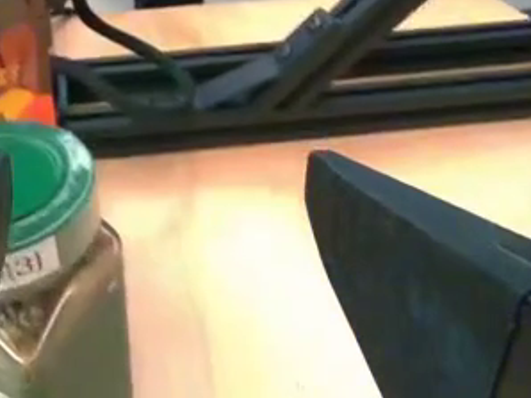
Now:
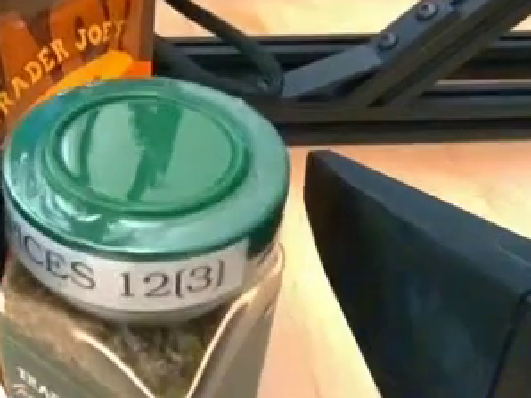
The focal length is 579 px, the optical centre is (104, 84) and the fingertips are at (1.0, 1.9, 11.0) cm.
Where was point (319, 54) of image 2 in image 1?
[234, 64]
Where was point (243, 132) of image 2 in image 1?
[65, 158]
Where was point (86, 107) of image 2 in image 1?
out of view
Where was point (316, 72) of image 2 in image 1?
[226, 82]
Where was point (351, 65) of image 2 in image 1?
[255, 74]
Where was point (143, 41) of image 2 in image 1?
[42, 78]
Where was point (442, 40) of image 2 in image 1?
[328, 48]
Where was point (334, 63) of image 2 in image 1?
[241, 73]
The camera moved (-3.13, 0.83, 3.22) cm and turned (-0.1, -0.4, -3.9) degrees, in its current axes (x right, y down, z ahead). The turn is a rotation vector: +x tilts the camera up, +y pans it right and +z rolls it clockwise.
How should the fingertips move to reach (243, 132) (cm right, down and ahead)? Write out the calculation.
In image 1: (65, 158)
Lens distortion: small
Without the rotation = (65, 158) rotated by (0.1, 0.4, 3.9) degrees = (64, 154)
Parallax in x = 64 − 243 = -179 px
Pixels from centre = 64 − 104 = -40 px
Depth = (focal length × move right − pixels from centre × move ahead) / parallax = (579 × (-3.13) − (-40) × 3.22) / (-179) = (-1812.27 − (-128.8)) / (-179) = -1683.47 / (-179) = 9.4 cm
Right of the camera = (x − centre x) × depth / focal length = (243 − 104) × 9.4 / 579 = 2.3 cm
Down from the camera = (y − centre y) × depth / focal length = (132 − 84) × 9.4 / 579 = 0.8 cm
Offset = (right, down, depth) − fingertips = (2.3, 0.8, 9.4) − (1.0, 1.9, 11.0) = (1.3, -1.1, -1.6) cm
Between the fingers? maybe
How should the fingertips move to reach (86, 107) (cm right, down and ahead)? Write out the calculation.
In image 1: out of view, so can't triangulate
Depth ≈ 10.0 cm
Right of the camera = (x − centre x) × depth / focal length = (86 − 104) × 10.0 / 579 = -0.3 cm
Down from the camera = (y − centre y) × depth / focal length = (107 − 84) × 10.0 / 579 = 0.4 cm
Offset = (right, down, depth) − fingertips = (-0.3, 0.4, 10.0) − (1.0, 1.9, 11.0) = (-1.3, -1.5, -1.0) cm
Between the fingers? maybe
